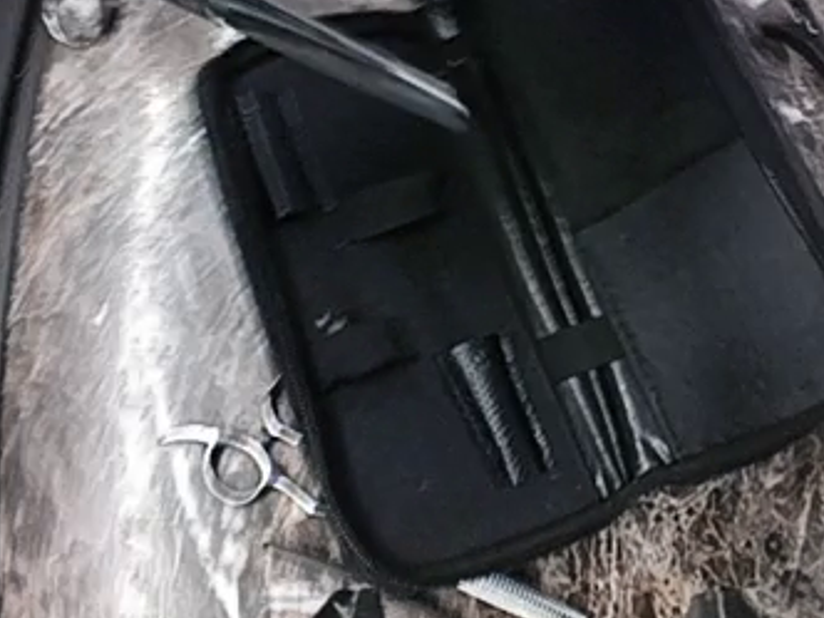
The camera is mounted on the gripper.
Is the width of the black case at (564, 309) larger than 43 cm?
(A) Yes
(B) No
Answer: B
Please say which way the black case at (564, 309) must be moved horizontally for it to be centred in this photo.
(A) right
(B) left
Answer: B
